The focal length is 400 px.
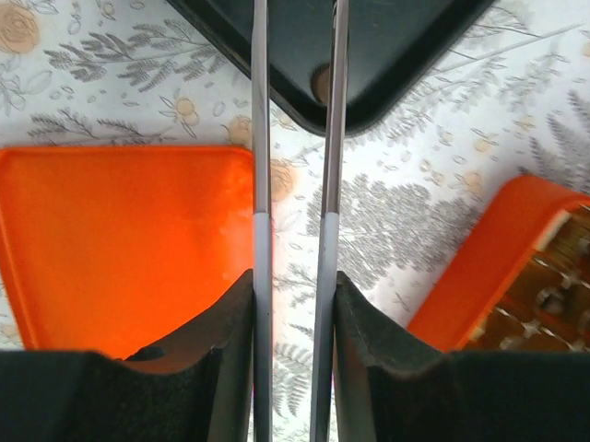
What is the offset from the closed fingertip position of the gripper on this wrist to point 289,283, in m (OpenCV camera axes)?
(-0.004, 0.027, 0.152)

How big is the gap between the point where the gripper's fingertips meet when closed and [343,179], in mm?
140

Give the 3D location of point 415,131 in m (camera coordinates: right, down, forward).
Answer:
(0.081, -0.061, 0.267)

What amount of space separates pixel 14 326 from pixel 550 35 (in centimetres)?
43.1

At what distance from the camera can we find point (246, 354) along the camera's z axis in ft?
0.308

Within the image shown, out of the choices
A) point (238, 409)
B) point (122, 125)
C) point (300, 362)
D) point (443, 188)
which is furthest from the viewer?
point (300, 362)

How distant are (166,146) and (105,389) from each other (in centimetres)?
23.8

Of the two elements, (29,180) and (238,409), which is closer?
(238,409)

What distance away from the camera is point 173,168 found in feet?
0.864

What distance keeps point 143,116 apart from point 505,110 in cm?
24.0

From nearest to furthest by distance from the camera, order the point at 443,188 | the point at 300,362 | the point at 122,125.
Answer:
1. the point at 122,125
2. the point at 443,188
3. the point at 300,362

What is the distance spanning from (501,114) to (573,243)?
9.9 centimetres

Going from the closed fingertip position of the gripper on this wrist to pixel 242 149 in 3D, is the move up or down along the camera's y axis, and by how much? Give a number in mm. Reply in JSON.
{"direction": "up", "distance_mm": 67}

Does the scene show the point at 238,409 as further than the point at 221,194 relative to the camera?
No

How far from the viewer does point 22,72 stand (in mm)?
241

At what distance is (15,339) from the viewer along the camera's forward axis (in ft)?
1.002

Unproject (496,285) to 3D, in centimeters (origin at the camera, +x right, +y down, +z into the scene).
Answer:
(12.8, 4.1, 24.7)

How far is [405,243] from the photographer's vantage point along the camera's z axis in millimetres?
295

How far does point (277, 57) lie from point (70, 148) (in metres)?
0.143

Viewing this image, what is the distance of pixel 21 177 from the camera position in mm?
260

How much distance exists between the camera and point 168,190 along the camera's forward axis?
0.880 feet

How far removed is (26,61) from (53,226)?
0.105 meters

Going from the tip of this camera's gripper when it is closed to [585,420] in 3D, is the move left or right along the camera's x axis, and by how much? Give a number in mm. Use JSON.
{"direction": "right", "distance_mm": 22}

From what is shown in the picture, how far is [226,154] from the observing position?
0.261 meters

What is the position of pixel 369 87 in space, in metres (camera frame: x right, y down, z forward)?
(0.047, -0.086, 0.253)

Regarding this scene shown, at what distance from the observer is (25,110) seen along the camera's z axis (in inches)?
9.78

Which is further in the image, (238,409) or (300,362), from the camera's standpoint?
(300,362)
